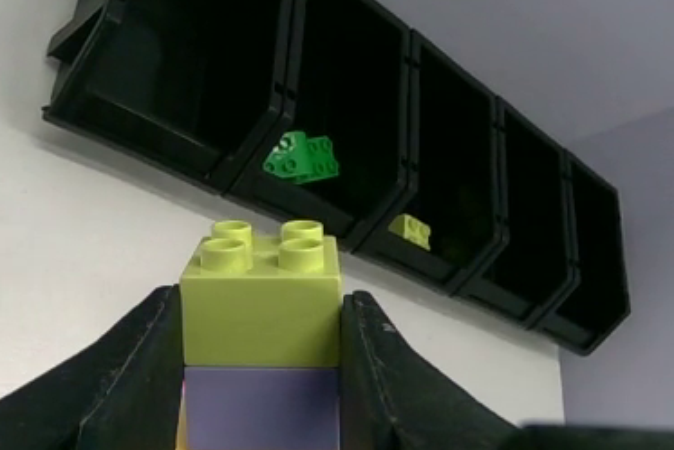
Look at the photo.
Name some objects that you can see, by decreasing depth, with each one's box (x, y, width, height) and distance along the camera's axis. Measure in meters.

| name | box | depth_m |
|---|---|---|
| black storage bin | [535, 155, 96, 199] | 0.722 |
| black storage bin | [452, 99, 126, 228] | 0.656 |
| black storage bin | [358, 33, 150, 254] | 0.615 |

